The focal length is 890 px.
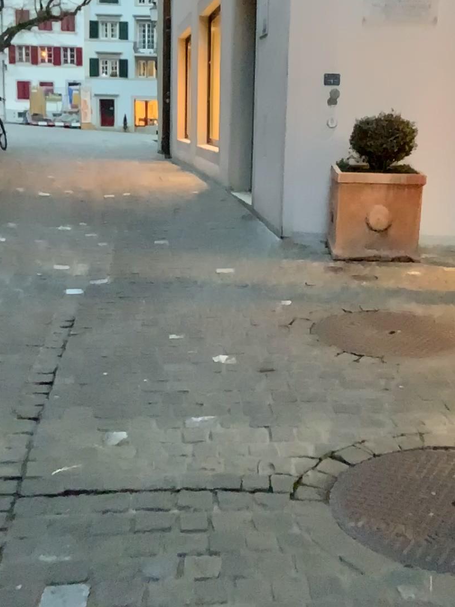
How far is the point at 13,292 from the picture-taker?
185 inches

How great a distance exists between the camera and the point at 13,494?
2.60 m

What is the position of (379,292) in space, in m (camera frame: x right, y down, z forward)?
(0.81, -0.06, 4.73)

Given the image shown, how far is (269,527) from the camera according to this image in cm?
241

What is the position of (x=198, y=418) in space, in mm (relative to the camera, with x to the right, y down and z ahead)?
(-102, 399, 3116)

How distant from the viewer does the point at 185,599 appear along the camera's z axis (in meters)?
2.10

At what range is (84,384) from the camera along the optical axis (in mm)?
3417

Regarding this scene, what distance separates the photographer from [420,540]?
2.34 m

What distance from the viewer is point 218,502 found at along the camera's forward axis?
2555 millimetres

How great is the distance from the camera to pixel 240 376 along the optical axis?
352 centimetres

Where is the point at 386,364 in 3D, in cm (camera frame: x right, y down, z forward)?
(66, 25, 367)

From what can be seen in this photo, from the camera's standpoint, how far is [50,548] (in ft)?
7.61
